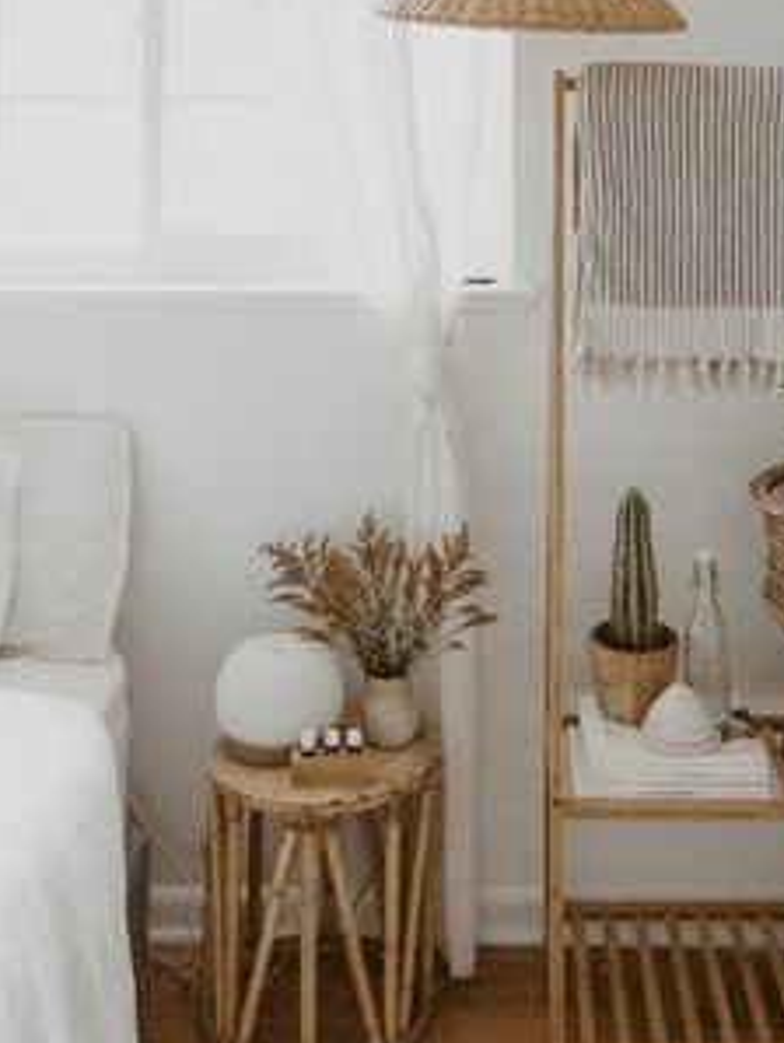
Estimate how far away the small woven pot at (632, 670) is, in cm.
244.9
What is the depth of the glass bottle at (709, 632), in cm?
248.0
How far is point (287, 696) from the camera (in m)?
2.486
